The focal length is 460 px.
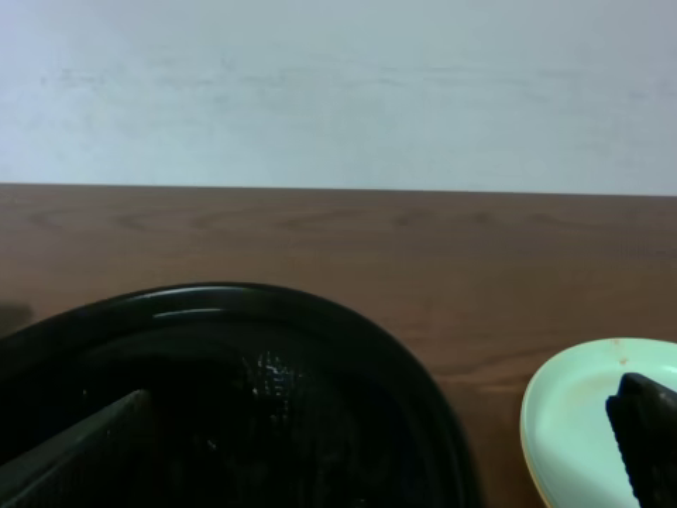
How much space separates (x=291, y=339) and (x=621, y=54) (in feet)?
1.638

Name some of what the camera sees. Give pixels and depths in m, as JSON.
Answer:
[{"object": "pale mint top plate", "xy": [580, 421], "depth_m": 0.282}]

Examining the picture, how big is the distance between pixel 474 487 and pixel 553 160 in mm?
474

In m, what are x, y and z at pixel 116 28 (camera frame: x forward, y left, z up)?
(0.551, 0.258, 0.263)

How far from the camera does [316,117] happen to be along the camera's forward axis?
575mm

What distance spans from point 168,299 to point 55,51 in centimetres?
39.8

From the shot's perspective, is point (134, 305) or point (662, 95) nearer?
point (134, 305)

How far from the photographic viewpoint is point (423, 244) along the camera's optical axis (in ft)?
1.622

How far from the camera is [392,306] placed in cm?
40.1

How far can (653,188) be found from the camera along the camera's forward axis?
0.583 metres

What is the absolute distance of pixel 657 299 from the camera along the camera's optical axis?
0.396 metres

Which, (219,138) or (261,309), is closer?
(261,309)

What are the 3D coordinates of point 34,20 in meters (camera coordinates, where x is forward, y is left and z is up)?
(0.559, 0.354, 0.273)

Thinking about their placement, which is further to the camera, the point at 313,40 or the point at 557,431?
the point at 313,40

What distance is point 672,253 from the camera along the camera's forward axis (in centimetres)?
46.5

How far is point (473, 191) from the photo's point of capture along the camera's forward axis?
2.015 feet

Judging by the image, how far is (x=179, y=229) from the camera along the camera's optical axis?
536mm

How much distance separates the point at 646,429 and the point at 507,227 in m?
0.469
